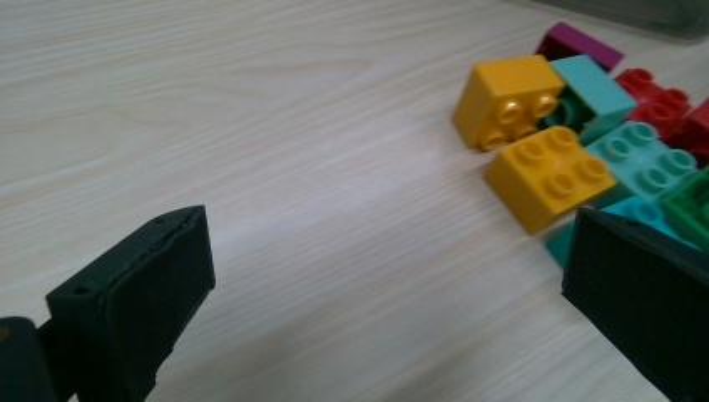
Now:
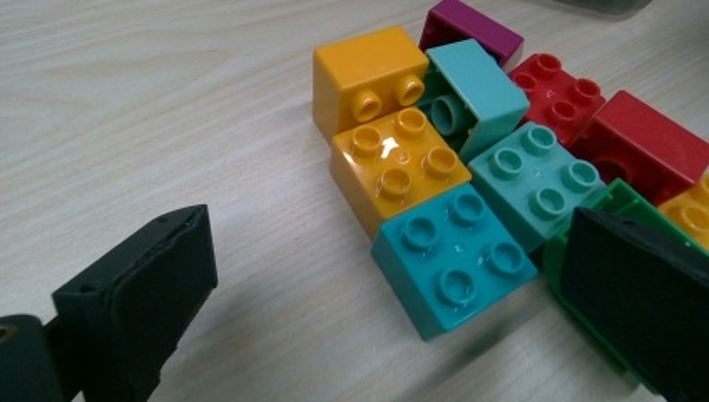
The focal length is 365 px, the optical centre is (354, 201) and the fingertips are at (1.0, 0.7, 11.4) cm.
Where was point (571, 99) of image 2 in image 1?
[664, 104]
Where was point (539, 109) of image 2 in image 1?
[637, 111]
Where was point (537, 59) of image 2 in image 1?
[631, 73]
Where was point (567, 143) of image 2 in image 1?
[663, 137]
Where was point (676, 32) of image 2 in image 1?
out of view
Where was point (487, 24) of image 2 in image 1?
[594, 43]
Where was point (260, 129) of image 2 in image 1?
[403, 120]
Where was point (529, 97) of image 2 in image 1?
[635, 99]
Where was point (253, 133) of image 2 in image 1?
[398, 123]
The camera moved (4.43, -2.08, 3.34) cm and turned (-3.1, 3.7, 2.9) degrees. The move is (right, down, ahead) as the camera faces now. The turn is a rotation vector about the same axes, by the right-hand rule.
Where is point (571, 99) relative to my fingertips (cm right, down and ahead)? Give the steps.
Same point in image 1: (664, 104)
Lens distortion: small
Corrected for the turn = (664, 104) rotated by (3.1, -3.7, -2.9) degrees = (625, 73)
Shift in x = 625 − 571 = 54 px
Pixels from centre = 625 − 354 = 271 px
Depth = (focal length × move right − pixels from centre × move ahead) / shift = (365 × 4.43 − 271 × 3.34) / 54 = (1616.95 − 905.14) / 54 = 711.81 / 54 = 13.2 cm
Right of the camera = (x − centre x) × depth / focal length = (571 − 354) × 13.2 / 365 = 7.8 cm
Down from the camera = (y − centre y) × depth / focal length = (99 − 201) × 13.2 / 365 = -3.7 cm
From the fingertips = (right, down, depth) − fingertips = (7.8, -3.7, 13.2) − (1.0, 0.7, 11.4) = (6.8, -4.4, 1.8) cm
Would closing now pinch that exact spot? no
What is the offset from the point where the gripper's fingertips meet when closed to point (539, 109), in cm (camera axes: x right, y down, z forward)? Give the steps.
Same point in image 1: (637, 111)
Lens distortion: small
Corrected for the turn = (637, 111) rotated by (3.1, -3.7, -2.9) degrees = (600, 81)
Shift in x = 600 − 539 = 61 px
Pixels from centre = 600 − 354 = 246 px
Depth = (focal length × move right − pixels from centre × move ahead) / shift = (365 × 4.43 − 246 × 3.34) / 61 = (1616.95 − 821.64) / 61 = 795.31 / 61 = 13.0 cm
Right of the camera = (x − centre x) × depth / focal length = (539 − 354) × 13.0 / 365 = 6.6 cm
Down from the camera = (y − centre y) × depth / focal length = (109 − 201) × 13.0 / 365 = -3.3 cm
From the fingertips = (right, down, depth) − fingertips = (6.6, -3.3, 13.0) − (1.0, 0.7, 11.4) = (5.6, -4.0, 1.6) cm
Would closing now pinch that exact spot? no
